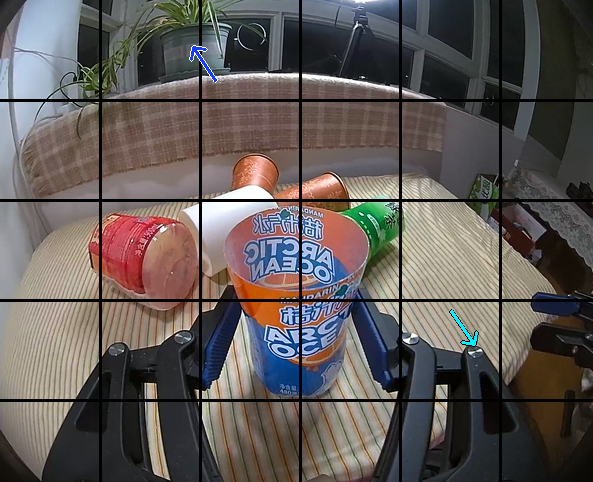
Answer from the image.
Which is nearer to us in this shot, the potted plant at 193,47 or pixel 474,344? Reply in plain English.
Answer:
Pixel 474,344.
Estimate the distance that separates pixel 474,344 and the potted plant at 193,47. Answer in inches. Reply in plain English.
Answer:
They're about 23.6 inches apart.
